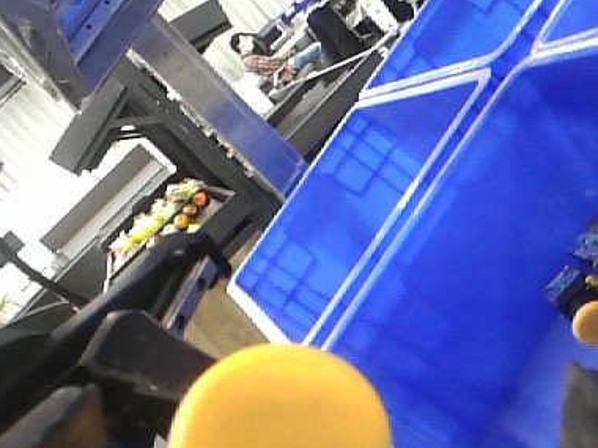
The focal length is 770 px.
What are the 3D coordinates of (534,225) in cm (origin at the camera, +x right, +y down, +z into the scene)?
(20.0, 0.1, 65.6)

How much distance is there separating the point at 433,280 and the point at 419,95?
11.19 inches

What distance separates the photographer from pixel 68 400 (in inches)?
4.20

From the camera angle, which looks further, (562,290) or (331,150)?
(331,150)

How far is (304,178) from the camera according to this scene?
1.065 meters

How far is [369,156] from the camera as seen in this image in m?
1.085

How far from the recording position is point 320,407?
133 millimetres

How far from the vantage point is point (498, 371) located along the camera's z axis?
0.658 m

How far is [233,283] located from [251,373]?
34.19 inches

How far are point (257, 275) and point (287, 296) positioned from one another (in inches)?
1.97

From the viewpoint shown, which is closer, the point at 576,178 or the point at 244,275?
the point at 576,178

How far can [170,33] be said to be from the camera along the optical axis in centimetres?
105.8

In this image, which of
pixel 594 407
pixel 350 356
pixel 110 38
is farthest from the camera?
pixel 110 38

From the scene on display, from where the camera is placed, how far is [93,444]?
0.110 metres

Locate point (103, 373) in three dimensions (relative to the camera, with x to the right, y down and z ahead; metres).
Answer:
(-0.050, 0.038, 0.198)

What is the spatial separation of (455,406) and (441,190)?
18.3 cm

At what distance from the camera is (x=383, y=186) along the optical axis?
109.0cm

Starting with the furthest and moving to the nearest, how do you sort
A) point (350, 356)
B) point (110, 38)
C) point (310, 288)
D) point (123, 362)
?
point (310, 288)
point (110, 38)
point (350, 356)
point (123, 362)

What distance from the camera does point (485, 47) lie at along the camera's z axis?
1128 mm

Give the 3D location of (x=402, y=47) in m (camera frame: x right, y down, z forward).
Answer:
(0.148, -0.253, 1.109)

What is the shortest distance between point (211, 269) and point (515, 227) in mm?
455

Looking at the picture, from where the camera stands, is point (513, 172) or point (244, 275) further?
point (244, 275)

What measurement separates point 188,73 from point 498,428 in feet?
2.123
